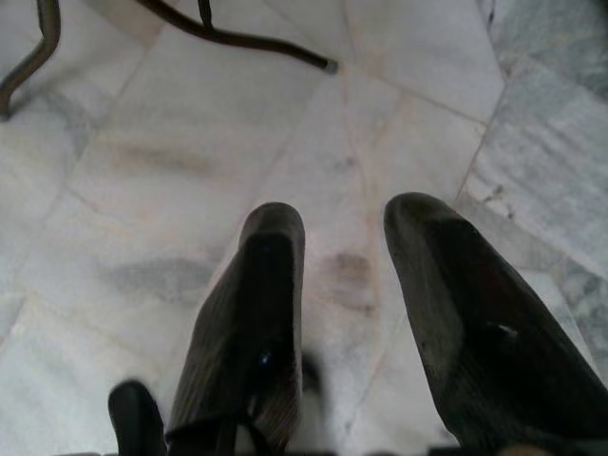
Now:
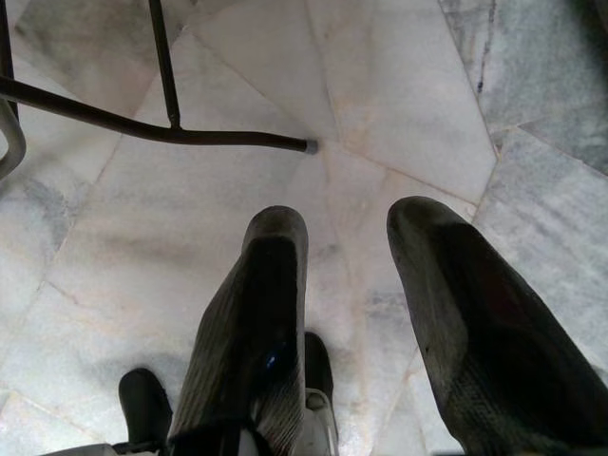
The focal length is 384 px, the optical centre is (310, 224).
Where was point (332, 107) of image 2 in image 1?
[350, 33]
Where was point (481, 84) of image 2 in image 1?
[492, 14]
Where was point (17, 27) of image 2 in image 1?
out of view
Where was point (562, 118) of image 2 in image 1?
[568, 48]
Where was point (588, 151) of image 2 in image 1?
[591, 79]
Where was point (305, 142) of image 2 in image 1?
[326, 62]
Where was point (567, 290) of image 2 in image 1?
[571, 205]
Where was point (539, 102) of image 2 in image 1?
[546, 33]
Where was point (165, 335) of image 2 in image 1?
[184, 241]
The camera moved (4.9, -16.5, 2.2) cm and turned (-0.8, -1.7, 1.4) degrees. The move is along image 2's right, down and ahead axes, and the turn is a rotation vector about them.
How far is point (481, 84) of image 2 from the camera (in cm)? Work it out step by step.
Same point in image 1: (492, 14)
Lens distortion: small
Without the rotation = (492, 14) rotated by (0.8, 1.7, -1.4) degrees = (502, -1)
Parallax in y = -1 - 84 = -85 px
Pixels from centre = -1 - 224 = -225 px
Depth = (focal length × move down - pixels from centre × move ahead) / parallax = (384 × (-16.5) - (-225) × 2.2) / (-85) = (-6336 - (-495)) / (-85) = -5841 / (-85) = 68.7 cm
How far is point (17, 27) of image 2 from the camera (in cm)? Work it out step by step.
Same point in image 1: out of view, so can't triangulate
Estimated depth ≈ 77.4 cm
